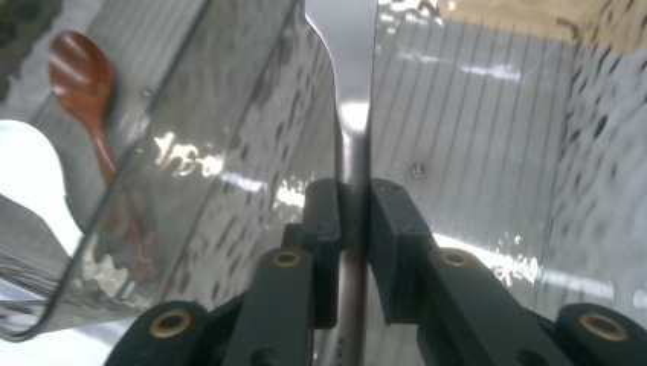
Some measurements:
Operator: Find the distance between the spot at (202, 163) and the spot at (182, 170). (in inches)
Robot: Roughly 0.6 inches.
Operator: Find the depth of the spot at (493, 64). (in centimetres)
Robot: Roughly 21.0 centimetres.
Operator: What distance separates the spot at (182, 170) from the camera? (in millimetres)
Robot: Roughly 167 millimetres.
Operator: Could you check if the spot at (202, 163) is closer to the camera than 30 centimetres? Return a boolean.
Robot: True
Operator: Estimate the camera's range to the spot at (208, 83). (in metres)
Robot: Roughly 0.166 metres.
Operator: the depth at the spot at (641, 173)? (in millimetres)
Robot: Roughly 124 millimetres.
